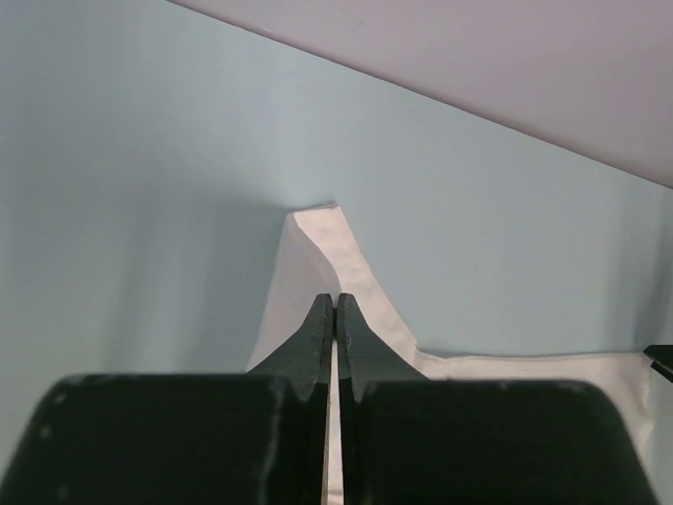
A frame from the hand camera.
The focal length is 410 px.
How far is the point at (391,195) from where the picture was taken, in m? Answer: 0.299 metres.
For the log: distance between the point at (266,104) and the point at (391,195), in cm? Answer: 10.8 centimetres.
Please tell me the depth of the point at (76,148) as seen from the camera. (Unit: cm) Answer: 20.5 centimetres.
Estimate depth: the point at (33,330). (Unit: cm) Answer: 19.8 centimetres.
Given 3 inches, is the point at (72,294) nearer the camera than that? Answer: No.
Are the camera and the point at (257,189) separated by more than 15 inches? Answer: No.
